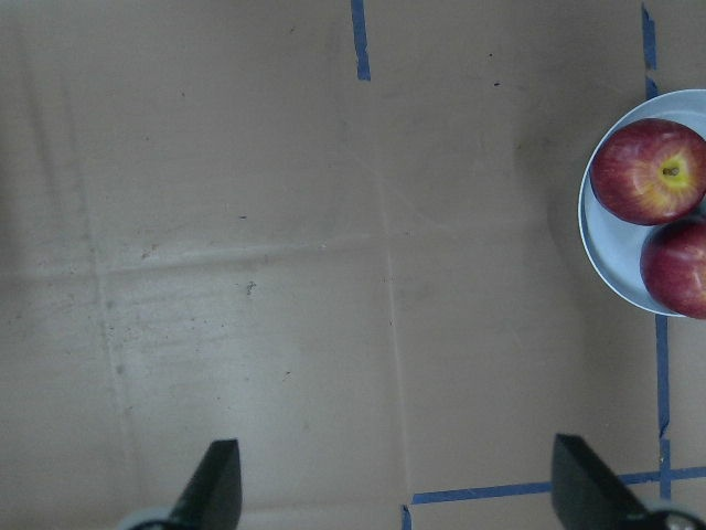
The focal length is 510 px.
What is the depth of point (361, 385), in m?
0.448
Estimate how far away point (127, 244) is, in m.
0.436
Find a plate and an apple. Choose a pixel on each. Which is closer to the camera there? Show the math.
Plate: pixel (613, 242), depth: about 42.4 cm
Apple: pixel (648, 170), depth: about 35.8 cm
Compare the depths: 35.8 < 42.4
Closer: apple
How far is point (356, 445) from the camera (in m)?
0.454
